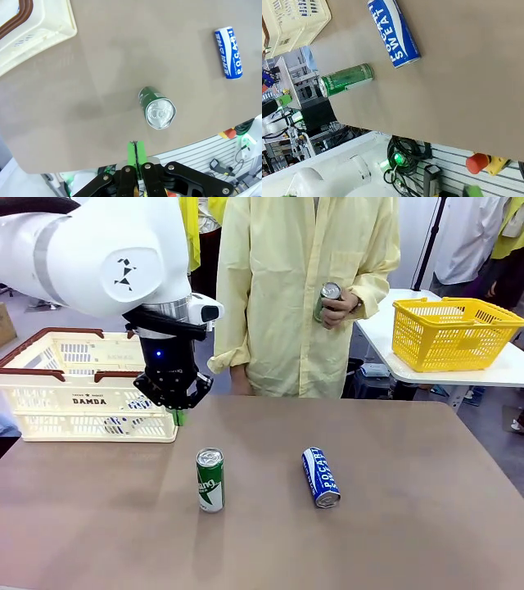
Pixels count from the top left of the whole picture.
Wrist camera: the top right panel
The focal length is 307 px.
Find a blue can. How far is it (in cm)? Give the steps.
Pixel: (393, 32)
Edges: (381, 35), (406, 23)
Span in pixels = √((406 − 381)² + (35 − 23)²) = 28 px
Real span ≈ 4.9 cm
Distance from the camera = focal length × real span / span in pixels = 307 × 4.9 / 28 = 53.7 cm
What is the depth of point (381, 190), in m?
1.824
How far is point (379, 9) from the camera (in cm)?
52.0
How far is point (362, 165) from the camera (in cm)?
105.3
